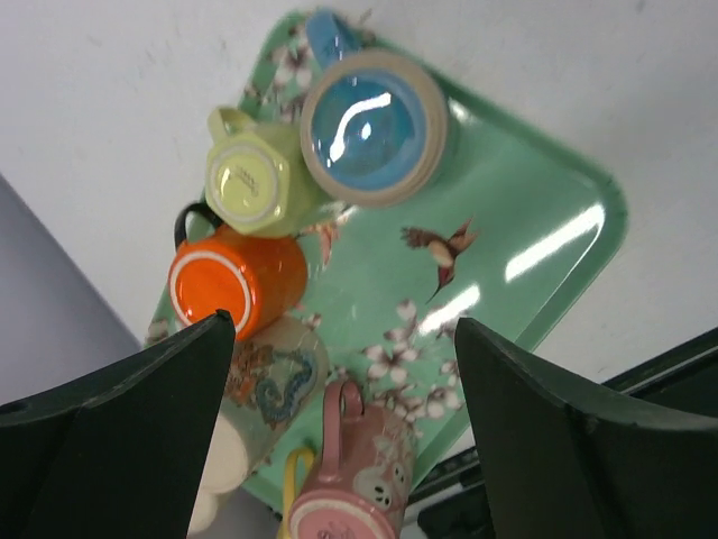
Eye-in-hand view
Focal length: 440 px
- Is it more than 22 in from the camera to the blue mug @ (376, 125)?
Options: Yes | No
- No
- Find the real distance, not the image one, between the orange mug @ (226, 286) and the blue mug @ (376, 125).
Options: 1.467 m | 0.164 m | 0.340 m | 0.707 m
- 0.164 m
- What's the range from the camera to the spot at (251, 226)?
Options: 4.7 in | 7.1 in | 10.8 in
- 10.8 in
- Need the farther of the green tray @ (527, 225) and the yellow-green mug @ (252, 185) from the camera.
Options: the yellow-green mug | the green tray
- the green tray
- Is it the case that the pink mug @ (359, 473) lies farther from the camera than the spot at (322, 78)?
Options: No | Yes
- Yes
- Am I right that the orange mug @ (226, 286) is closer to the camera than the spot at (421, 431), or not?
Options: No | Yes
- Yes
